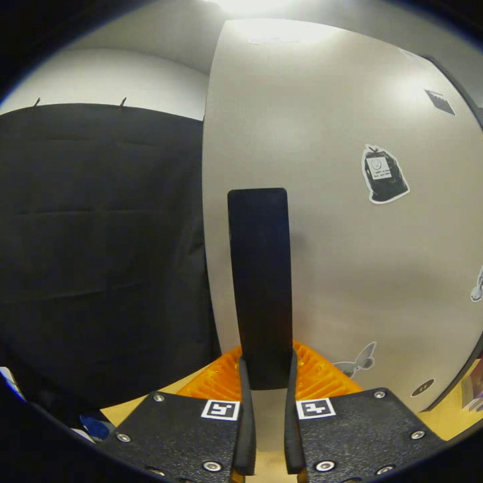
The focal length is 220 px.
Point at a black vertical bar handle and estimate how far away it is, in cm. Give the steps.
Location: (259, 235)
Endpoints: (233, 290), (290, 287)
Apparent size = √((290 - 233)² + (290 - 287)²) = 57 px
True size ≈ 3.1 cm
Depth = focal length × true size / apparent size = 220 × 3.1 / 57 = 12.0 cm
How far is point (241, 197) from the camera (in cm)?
11.0
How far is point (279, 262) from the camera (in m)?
0.115
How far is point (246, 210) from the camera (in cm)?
11.0
